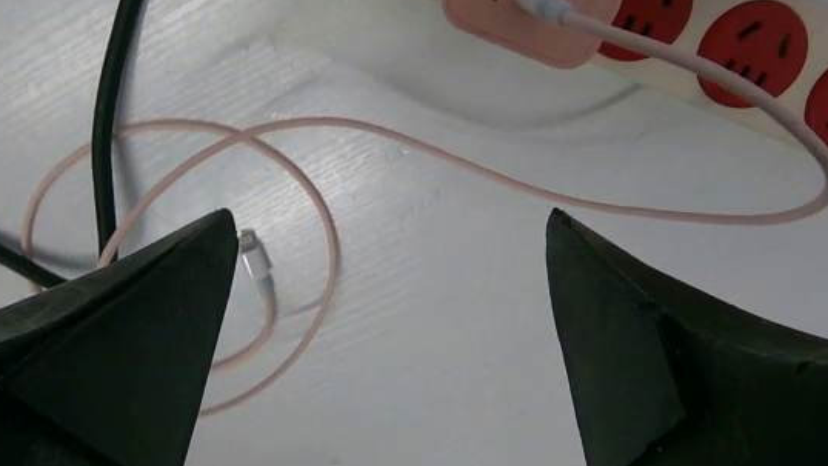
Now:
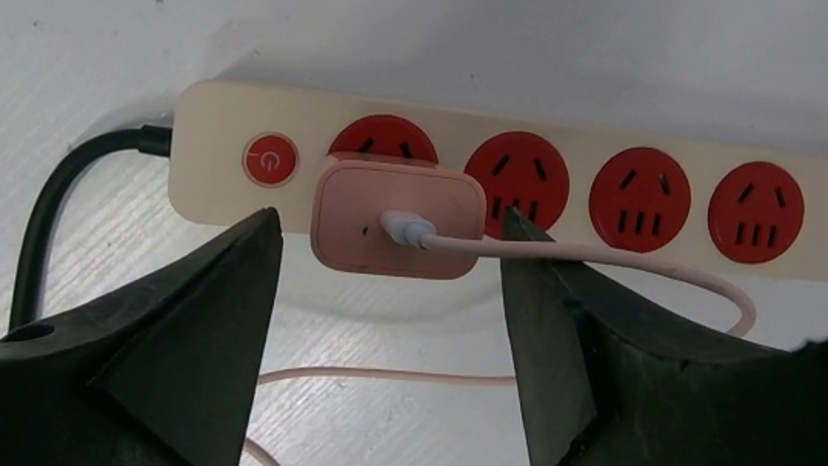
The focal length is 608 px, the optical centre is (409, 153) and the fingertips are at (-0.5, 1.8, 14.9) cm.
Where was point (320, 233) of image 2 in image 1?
out of view
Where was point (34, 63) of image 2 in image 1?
out of view
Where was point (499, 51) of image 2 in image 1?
out of view
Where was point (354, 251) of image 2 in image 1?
[480, 14]
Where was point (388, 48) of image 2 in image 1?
out of view
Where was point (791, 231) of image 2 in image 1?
out of view
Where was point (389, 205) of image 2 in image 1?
out of view
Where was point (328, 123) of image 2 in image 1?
out of view
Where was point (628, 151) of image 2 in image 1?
[761, 2]
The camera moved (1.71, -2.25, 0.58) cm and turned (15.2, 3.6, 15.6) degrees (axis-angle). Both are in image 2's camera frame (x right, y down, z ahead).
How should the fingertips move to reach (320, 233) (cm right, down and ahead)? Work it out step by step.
Same point in image 1: out of view, so can't triangulate
Estimated depth ≈ 14.6 cm
Right of the camera = (x - centre x) · depth / focal length = (320 - 409) · 14.6 / 608 = -2.1 cm
Down from the camera = (y - centre y) · depth / focal length = (233 - 153) · 14.6 / 608 = 1.9 cm
Offset = (right, down, depth) - fingertips = (-2.1, 1.9, 14.6) - (-0.5, 1.8, 14.9) = (-1.6, 0.1, -0.3) cm
Between the fingers? yes
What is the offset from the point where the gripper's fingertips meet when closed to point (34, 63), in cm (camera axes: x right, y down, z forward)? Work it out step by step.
Same point in image 1: out of view, so can't triangulate
Estimated depth ≈ 20.5 cm
Right of the camera ≈ -12.8 cm
Down from the camera ≈ -3.1 cm
Offset = (right, down, depth) - fingertips = (-12.8, -3.1, 20.5) - (-0.5, 1.8, 14.9) = (-12.3, -4.9, 5.6) cm
Between the fingers? no
